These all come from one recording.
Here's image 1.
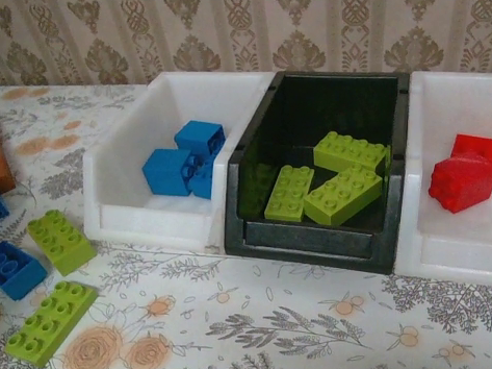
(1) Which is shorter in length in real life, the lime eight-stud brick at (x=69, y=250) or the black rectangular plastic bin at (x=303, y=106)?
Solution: lime eight-stud brick
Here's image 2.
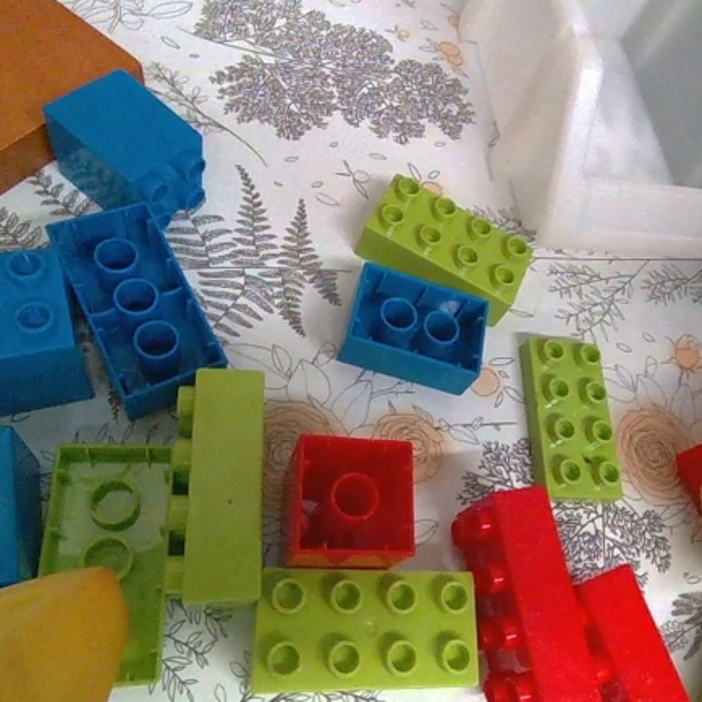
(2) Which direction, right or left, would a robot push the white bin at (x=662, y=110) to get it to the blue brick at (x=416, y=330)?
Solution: left
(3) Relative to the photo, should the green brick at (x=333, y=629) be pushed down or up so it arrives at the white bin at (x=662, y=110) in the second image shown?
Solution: up
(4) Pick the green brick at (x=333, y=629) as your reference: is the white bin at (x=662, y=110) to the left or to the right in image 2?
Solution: right
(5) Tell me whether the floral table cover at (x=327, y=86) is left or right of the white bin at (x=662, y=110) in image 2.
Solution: left
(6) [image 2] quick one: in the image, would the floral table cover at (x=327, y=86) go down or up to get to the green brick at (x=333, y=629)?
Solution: down
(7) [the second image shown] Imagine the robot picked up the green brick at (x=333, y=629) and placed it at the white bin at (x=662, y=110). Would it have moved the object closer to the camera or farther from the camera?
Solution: farther
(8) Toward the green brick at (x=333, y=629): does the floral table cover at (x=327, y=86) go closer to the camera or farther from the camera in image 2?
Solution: closer
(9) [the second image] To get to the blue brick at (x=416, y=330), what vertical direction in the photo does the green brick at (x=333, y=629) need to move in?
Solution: up
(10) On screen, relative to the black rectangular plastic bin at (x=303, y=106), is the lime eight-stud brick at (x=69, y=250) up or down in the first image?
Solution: down
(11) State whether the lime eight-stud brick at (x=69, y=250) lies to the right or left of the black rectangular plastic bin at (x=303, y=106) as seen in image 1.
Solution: left
